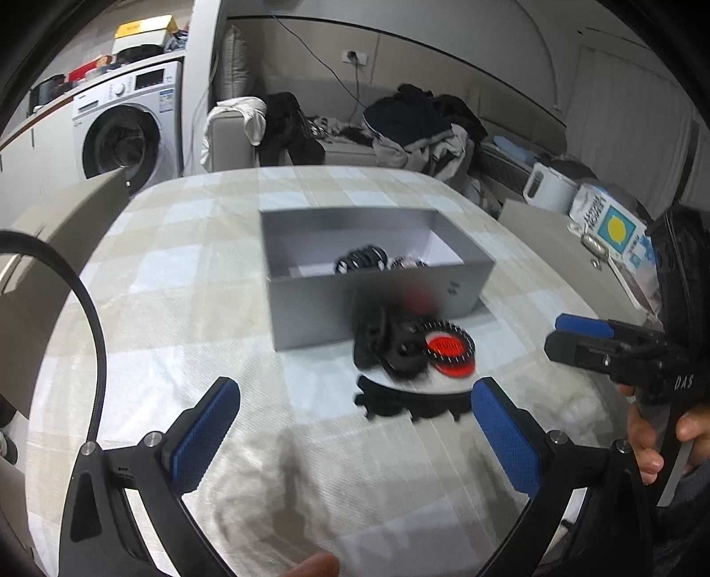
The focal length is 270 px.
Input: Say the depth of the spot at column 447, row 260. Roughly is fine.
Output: 271 mm
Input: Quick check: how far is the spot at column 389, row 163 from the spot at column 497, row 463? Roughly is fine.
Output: 1262 mm
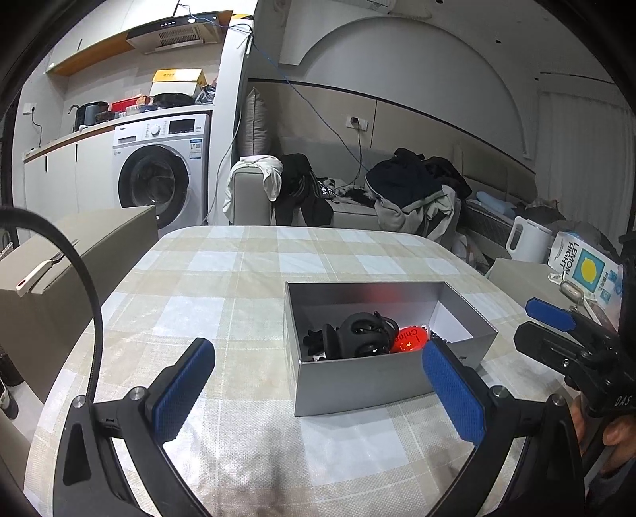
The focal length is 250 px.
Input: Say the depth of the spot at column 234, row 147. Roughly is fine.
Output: 1169 mm
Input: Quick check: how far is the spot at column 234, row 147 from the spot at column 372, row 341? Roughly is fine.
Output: 1337 mm
